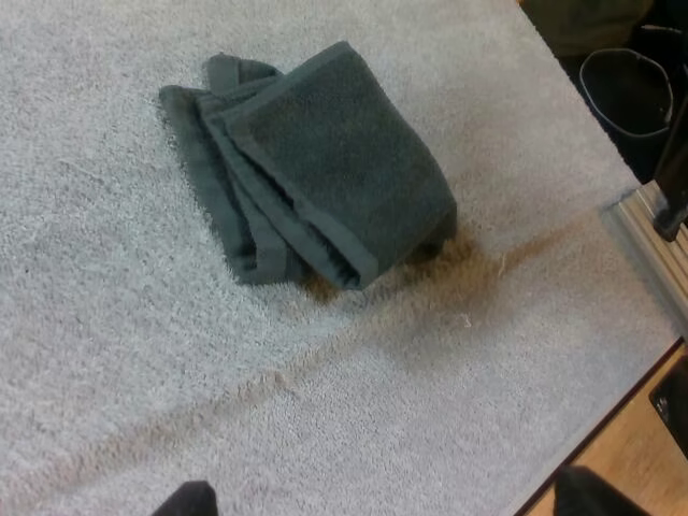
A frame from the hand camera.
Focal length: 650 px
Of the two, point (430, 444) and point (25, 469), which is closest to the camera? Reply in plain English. Of point (430, 444) and point (25, 469), the lower depth value goes to point (25, 469).
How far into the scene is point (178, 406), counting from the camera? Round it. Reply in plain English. The image puts point (178, 406) at a depth of 30 centimetres.
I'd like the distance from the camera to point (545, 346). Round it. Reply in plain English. Along the camera's viewing axis, point (545, 346) is 43 centimetres out.
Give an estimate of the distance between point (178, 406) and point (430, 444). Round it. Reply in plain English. The real-world distance between point (178, 406) and point (430, 444) is approximately 14 centimetres.
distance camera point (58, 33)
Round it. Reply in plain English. Judging by eye, point (58, 33) is 32 centimetres from the camera.
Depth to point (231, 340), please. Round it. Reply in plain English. Measured from the camera, point (231, 340) is 32 centimetres away.
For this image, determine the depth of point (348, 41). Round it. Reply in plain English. Looking through the camera, point (348, 41) is about 44 centimetres away.
